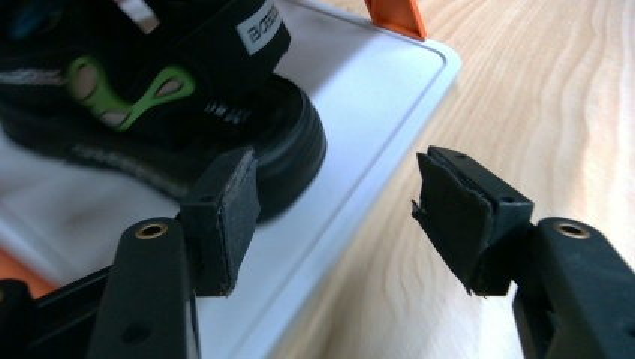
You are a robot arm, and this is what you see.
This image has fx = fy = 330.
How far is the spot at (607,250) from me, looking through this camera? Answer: About 0.065 meters.
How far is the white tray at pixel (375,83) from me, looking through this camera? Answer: About 0.199 meters.
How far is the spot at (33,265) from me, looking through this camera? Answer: About 0.128 meters.
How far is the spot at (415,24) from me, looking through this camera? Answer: About 0.217 meters.
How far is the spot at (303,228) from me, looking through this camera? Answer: About 0.142 meters.
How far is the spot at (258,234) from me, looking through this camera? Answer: About 0.140 meters.
